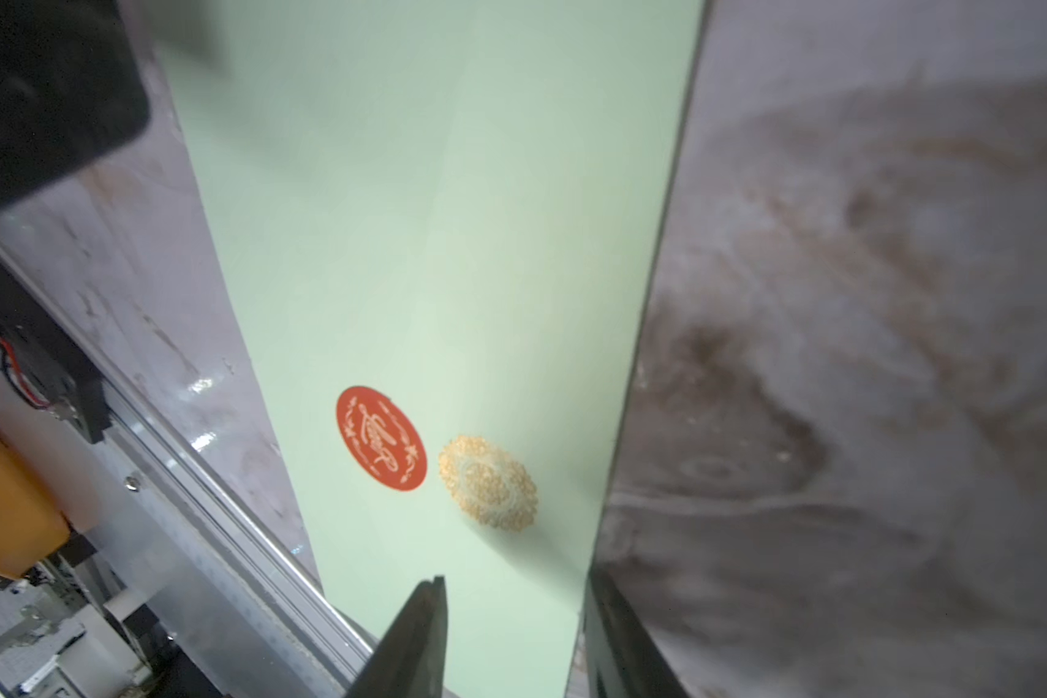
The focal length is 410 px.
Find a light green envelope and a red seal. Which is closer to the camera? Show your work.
Light green envelope: at (432, 154), depth ≈ 6.7 cm
Red seal: at (383, 440), depth ≈ 11.0 cm
Compare the depths: 6.7 < 11.0
Answer: light green envelope
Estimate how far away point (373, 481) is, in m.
0.122
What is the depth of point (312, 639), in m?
0.223
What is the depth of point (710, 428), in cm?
6.5
